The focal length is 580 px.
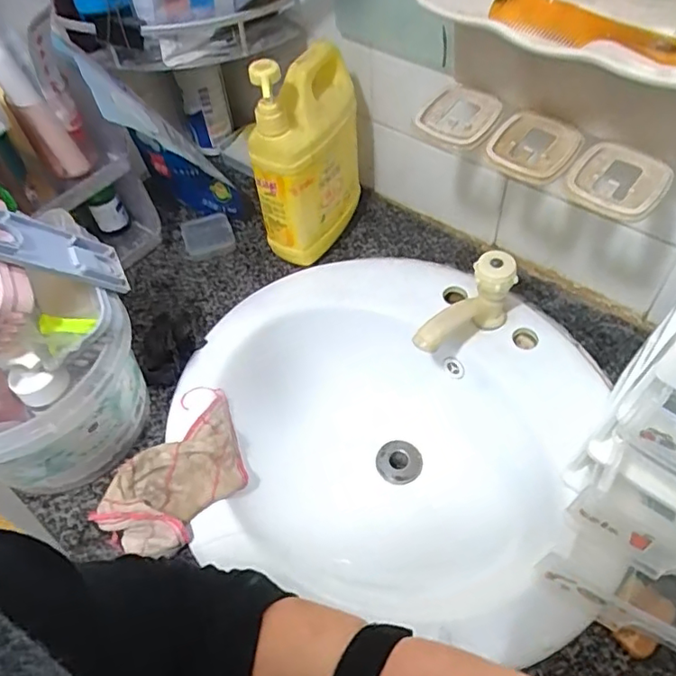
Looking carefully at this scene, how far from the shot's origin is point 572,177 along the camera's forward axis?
473 millimetres

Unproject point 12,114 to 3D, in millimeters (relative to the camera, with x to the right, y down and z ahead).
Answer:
(-368, -252, 651)

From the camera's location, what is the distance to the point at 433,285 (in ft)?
2.382

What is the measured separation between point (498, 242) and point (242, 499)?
44.3 cm

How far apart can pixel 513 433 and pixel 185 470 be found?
15.17 inches

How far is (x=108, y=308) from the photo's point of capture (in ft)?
1.665

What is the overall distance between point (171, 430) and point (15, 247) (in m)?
0.251

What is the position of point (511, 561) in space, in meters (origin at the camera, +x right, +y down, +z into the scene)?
(0.167, 0.215, 0.555)

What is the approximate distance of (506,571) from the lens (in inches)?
21.60

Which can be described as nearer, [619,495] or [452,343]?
[619,495]

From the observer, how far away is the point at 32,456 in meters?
0.516

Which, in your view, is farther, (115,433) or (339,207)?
(339,207)

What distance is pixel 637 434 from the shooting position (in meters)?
0.415

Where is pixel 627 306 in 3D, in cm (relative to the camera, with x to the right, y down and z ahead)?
(33.7, -3.7, 67.2)

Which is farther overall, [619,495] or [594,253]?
[594,253]

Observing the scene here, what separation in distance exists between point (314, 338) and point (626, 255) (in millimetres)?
366

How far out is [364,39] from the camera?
692 mm

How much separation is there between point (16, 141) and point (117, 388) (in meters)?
0.340

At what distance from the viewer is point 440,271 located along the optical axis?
0.743 metres

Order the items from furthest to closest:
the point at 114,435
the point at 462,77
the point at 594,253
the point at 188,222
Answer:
the point at 188,222 > the point at 594,253 > the point at 114,435 > the point at 462,77

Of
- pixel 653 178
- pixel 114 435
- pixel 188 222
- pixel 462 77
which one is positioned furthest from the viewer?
pixel 188 222

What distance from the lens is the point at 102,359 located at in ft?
1.712

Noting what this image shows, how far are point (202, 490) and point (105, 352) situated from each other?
0.166 metres
